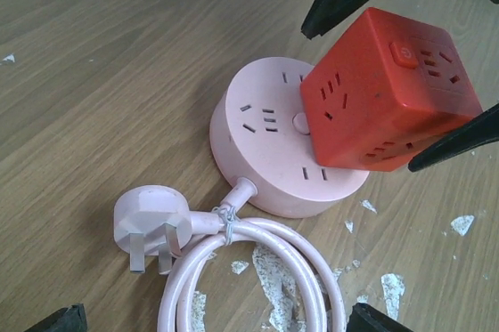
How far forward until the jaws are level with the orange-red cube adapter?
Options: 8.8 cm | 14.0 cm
8.8 cm
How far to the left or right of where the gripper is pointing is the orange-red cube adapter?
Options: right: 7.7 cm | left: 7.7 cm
right: 7.7 cm
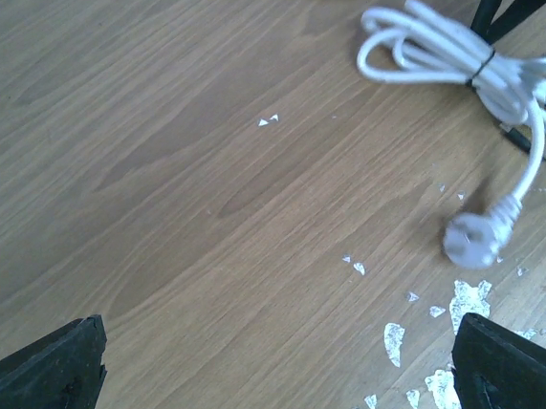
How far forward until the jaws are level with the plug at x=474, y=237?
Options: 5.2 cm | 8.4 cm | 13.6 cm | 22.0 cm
13.6 cm
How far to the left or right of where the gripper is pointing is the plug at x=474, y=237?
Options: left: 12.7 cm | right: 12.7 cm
right: 12.7 cm
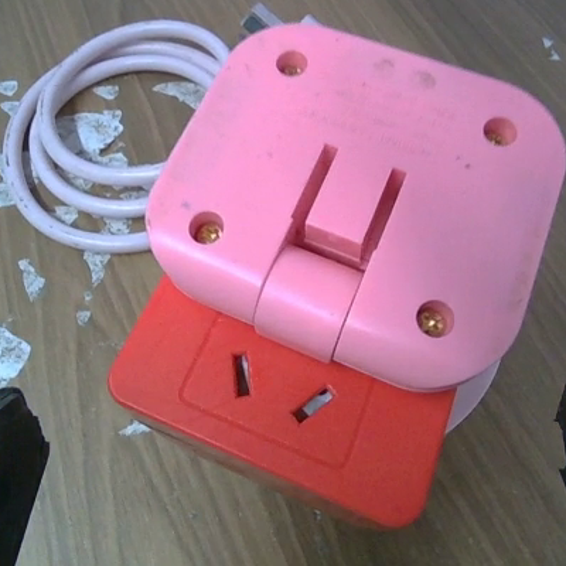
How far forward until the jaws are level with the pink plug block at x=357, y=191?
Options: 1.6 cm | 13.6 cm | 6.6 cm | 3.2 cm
1.6 cm
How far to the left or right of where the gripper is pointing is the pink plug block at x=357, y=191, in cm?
Right: 1.0 cm.
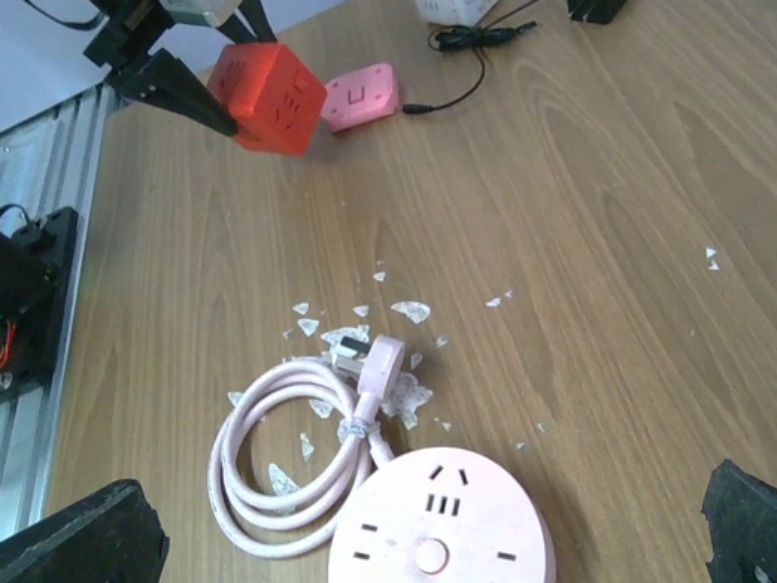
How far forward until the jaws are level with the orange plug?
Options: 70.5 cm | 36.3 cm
36.3 cm
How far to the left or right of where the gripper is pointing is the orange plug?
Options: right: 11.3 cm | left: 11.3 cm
left: 11.3 cm
